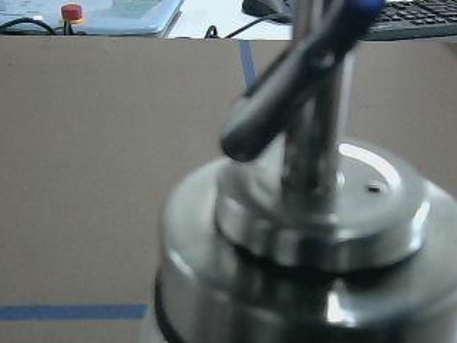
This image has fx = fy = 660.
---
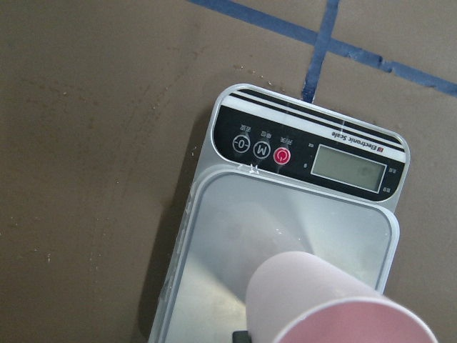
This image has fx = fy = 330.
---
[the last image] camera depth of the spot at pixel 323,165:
9.1 in.
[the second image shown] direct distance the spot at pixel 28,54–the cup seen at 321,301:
8.8 in.
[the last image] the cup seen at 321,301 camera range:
6.0 in.
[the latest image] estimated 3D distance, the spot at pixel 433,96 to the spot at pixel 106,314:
11.7 in.
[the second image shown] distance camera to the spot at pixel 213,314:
8.5 in.
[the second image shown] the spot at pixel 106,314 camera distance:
9.3 in.
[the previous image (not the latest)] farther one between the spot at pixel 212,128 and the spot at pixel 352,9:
The spot at pixel 212,128.
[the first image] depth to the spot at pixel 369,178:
4.9 in.
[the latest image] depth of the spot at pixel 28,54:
8.2 in.
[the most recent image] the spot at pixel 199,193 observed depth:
8.0 in.
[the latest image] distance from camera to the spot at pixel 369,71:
9.8 in.
